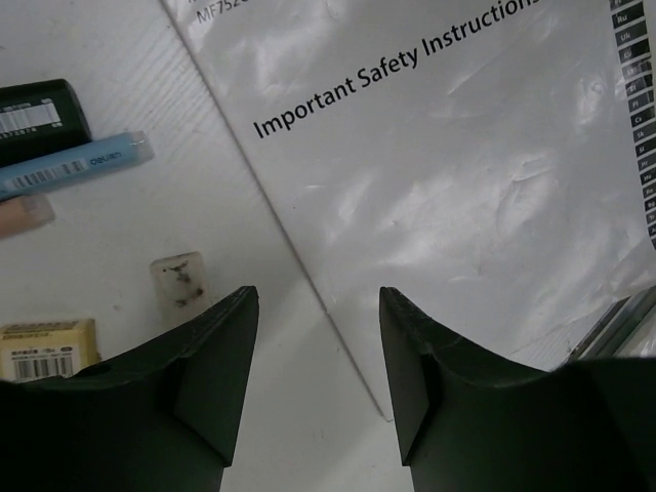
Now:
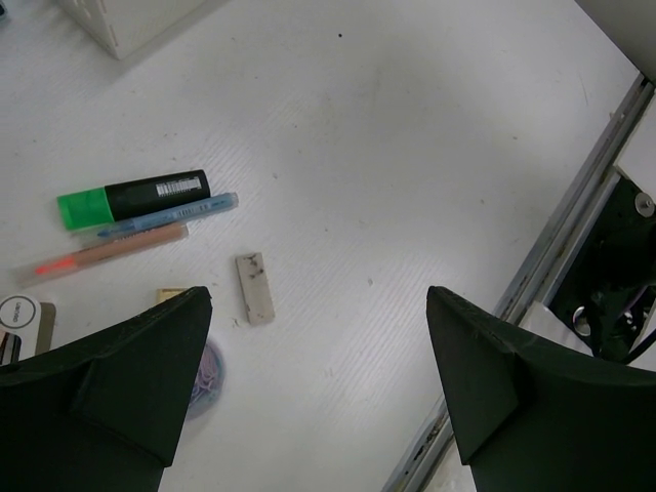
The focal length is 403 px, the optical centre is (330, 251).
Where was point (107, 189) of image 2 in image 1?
out of view
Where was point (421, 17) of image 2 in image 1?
out of view
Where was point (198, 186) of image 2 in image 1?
[53, 120]
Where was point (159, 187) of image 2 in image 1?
out of view
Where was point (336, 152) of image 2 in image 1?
[360, 39]
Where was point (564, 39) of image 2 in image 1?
out of view
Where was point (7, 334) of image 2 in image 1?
out of view
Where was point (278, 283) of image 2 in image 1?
hidden
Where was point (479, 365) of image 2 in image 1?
on the gripper
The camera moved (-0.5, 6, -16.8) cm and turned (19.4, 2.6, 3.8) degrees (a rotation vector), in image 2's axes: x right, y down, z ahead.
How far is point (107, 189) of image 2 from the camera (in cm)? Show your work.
In image 1: out of view, so can't triangulate
Estimated depth ≈ 29.2 cm
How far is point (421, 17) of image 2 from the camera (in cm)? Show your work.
In image 1: out of view, so can't triangulate
Estimated depth ≈ 42.0 cm
